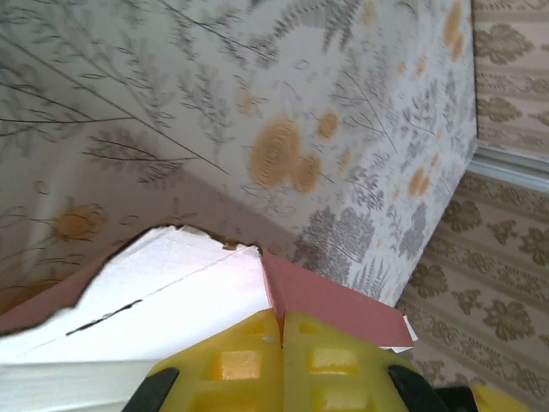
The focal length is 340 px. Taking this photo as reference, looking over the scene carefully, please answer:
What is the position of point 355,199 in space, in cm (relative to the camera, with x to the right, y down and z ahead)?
(7.6, -0.7, 32.4)

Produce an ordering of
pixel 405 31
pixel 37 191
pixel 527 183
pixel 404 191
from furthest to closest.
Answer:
pixel 527 183
pixel 404 191
pixel 405 31
pixel 37 191

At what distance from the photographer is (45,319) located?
5.19 inches

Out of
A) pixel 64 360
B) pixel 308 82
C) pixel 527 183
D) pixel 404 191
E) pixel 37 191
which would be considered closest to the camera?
pixel 37 191

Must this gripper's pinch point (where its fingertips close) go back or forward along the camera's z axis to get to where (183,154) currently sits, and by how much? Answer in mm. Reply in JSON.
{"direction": "forward", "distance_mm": 72}

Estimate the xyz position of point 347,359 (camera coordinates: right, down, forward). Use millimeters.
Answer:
(15, 32, 70)

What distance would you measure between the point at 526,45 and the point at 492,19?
52 mm

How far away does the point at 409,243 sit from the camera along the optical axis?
20.34 inches

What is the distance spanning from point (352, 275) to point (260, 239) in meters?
0.19

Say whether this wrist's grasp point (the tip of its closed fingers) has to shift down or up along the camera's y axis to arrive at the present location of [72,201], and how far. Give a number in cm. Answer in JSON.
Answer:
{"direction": "up", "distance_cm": 3.6}

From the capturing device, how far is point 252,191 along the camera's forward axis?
0.21 meters

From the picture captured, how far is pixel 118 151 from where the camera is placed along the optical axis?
0.14 meters

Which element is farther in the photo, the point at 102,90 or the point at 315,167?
the point at 315,167

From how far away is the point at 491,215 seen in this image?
0.62 meters

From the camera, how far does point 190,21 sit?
144mm

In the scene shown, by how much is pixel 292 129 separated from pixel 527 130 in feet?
1.63

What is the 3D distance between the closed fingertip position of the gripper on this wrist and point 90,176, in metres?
0.10

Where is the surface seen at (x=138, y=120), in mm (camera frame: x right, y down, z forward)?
(-60, -37, 143)

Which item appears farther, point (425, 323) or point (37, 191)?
point (425, 323)

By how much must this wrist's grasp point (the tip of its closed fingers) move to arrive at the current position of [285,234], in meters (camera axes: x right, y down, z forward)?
(0.004, -0.013, 0.164)

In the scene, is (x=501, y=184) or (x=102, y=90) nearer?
(x=102, y=90)

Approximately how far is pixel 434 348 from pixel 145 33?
649 mm

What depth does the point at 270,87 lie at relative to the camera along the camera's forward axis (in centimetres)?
19.2

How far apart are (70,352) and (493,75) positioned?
55.6cm

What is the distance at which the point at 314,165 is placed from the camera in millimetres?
252

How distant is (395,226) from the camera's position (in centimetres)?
44.0

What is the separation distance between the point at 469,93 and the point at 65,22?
500 millimetres
